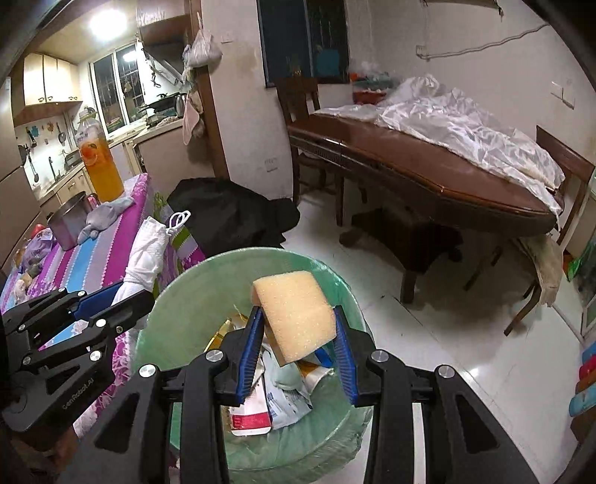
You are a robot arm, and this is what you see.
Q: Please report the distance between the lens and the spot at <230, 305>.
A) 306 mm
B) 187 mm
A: A
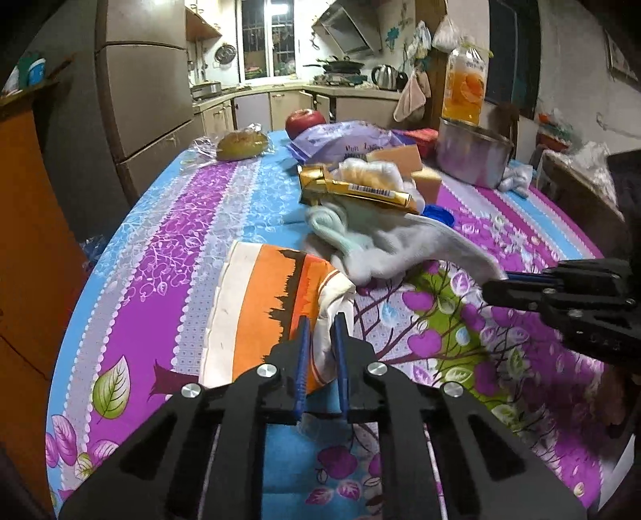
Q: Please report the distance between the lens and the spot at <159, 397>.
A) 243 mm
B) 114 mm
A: B
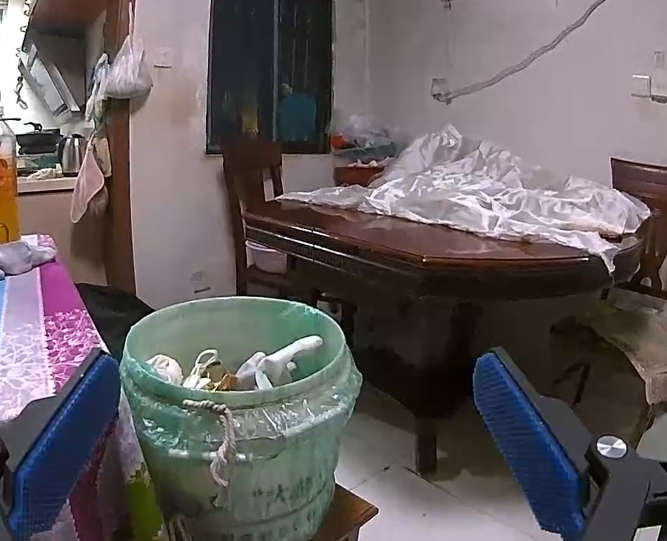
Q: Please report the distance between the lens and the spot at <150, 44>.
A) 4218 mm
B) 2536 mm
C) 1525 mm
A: C
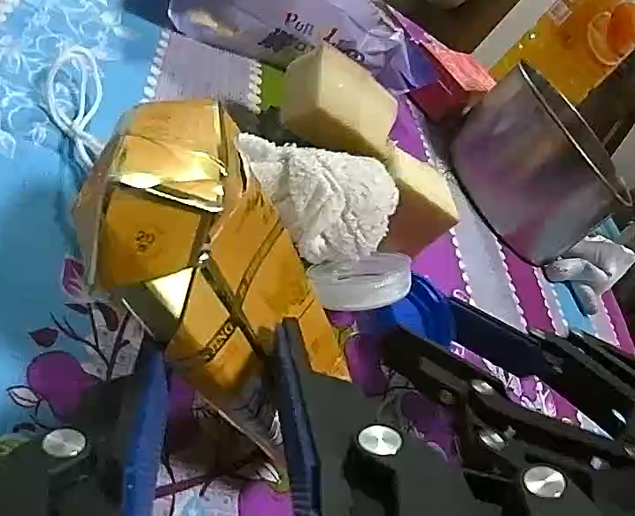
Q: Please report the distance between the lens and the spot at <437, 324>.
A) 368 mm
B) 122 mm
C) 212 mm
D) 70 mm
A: C
